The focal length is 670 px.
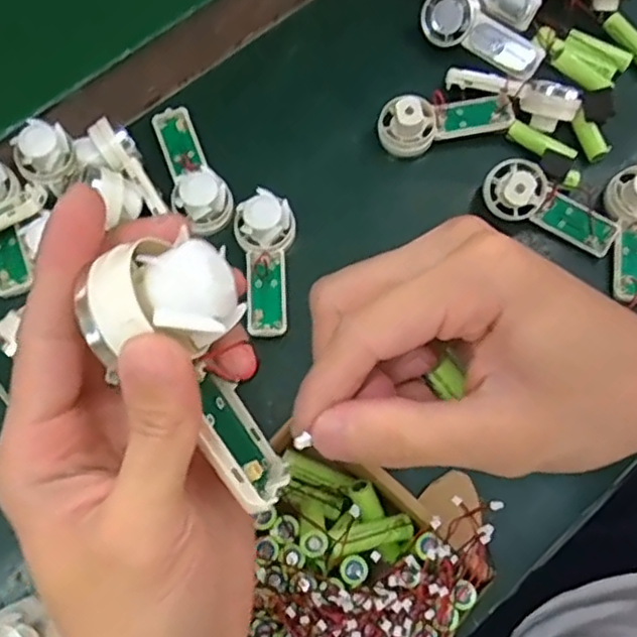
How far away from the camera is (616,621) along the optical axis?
455mm

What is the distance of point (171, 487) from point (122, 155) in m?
0.303

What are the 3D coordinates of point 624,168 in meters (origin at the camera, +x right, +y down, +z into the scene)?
(0.214, -0.104, 0.464)

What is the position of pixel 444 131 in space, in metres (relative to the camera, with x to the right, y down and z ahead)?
(0.089, -0.131, 0.467)

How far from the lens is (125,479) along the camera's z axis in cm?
17.6

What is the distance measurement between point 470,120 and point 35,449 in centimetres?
38.2

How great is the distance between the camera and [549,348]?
0.610 ft

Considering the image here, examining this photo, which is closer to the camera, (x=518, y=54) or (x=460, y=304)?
(x=460, y=304)

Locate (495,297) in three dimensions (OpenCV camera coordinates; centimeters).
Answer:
(4.8, -0.6, 18.2)

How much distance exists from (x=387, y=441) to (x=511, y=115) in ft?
1.119

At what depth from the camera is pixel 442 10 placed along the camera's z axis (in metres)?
0.482

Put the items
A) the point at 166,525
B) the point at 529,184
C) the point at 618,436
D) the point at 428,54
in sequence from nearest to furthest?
1. the point at 166,525
2. the point at 618,436
3. the point at 529,184
4. the point at 428,54

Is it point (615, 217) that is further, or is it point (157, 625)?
point (615, 217)

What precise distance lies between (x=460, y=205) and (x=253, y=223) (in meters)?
0.154

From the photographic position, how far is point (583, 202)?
454mm

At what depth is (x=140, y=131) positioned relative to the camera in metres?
0.455

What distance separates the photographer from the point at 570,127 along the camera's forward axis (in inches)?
18.59

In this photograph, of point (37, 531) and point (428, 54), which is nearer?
point (37, 531)

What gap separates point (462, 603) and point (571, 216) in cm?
25.8

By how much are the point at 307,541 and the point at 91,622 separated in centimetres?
16.7

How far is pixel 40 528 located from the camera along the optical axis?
186mm

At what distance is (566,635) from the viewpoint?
0.468 metres

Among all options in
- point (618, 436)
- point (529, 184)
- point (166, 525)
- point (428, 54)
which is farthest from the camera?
point (428, 54)
